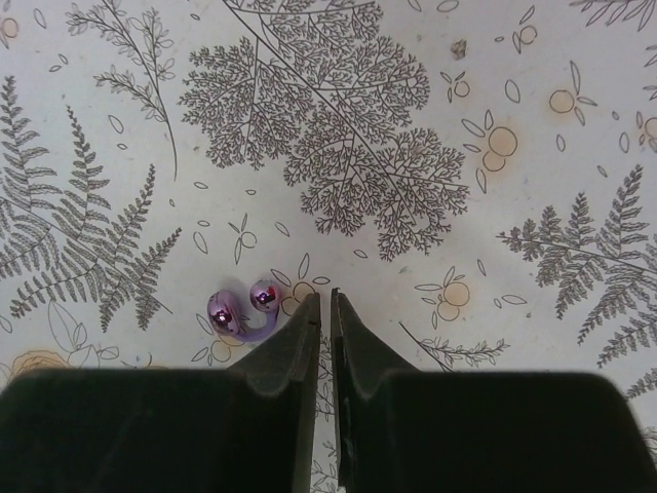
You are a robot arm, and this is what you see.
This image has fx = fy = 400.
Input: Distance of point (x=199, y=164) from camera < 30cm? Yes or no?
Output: yes
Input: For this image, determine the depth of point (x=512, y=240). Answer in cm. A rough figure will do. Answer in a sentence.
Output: The z-distance from the camera to point (x=512, y=240) is 15cm.
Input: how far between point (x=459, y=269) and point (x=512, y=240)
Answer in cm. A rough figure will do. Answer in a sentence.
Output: Point (x=512, y=240) lies at a distance from point (x=459, y=269) of about 2cm.
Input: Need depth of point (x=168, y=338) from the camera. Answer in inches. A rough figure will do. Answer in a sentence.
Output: The camera sees point (x=168, y=338) at a depth of 7in.
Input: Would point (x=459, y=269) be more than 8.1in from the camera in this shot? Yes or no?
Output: no
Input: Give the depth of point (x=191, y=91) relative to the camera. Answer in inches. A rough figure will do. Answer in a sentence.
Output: Seen from the camera, point (x=191, y=91) lies at a depth of 6in.
